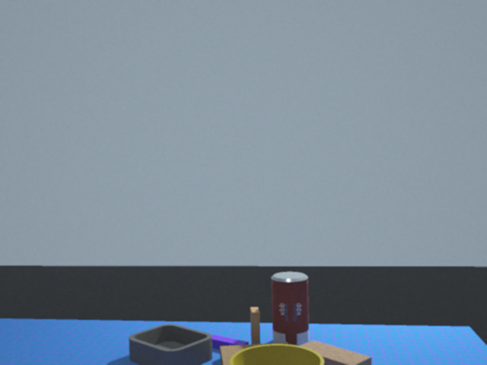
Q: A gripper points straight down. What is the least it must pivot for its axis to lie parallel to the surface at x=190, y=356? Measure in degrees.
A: 0 degrees
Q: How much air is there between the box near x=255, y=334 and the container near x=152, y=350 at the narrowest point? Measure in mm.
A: 73 millimetres
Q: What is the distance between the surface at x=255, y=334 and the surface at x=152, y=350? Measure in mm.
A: 182 millimetres
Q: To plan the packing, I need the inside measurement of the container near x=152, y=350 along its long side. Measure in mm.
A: 109 millimetres
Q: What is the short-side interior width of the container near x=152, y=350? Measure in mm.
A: 87 millimetres
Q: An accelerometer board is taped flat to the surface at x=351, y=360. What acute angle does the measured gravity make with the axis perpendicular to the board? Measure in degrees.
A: 0 degrees
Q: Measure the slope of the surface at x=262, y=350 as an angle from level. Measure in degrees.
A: 77 degrees
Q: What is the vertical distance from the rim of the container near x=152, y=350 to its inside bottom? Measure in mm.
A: 29 millimetres
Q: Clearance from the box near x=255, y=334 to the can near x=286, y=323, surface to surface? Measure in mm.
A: 26 millimetres
